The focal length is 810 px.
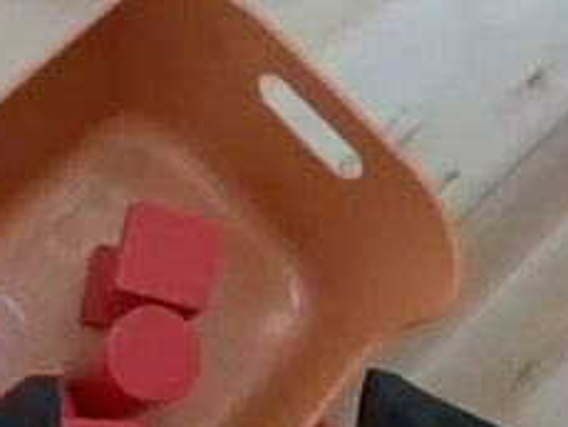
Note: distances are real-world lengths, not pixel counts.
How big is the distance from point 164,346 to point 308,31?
191 mm

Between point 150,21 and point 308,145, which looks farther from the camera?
point 308,145

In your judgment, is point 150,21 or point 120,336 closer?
point 120,336

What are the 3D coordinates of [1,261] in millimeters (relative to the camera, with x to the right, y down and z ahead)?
(-105, 18, 286)

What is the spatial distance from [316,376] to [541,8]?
0.828ft

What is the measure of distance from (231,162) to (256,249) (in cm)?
3.7

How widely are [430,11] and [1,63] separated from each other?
21.1 centimetres

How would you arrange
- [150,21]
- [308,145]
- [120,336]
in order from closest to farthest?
[120,336] < [150,21] < [308,145]

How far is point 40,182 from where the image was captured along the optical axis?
29.7cm

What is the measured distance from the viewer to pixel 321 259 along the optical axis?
32.5 centimetres

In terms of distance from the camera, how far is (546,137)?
0.421m

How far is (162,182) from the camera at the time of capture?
324 mm

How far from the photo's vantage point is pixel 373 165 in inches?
11.32

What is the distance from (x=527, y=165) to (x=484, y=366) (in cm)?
10.3

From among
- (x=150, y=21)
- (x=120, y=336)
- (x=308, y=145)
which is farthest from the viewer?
(x=308, y=145)

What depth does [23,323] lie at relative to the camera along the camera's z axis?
28.2 centimetres

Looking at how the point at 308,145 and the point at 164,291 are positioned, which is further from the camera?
the point at 308,145

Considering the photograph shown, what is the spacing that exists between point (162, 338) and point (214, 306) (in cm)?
7.4

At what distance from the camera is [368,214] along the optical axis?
11.74 inches

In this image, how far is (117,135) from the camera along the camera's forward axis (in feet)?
1.046

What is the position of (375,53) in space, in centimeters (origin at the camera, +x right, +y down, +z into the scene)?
(4.0, -7.3, 39.4)

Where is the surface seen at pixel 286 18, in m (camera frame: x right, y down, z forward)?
(-0.001, -0.088, 0.379)

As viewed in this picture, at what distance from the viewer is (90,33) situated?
0.250 meters
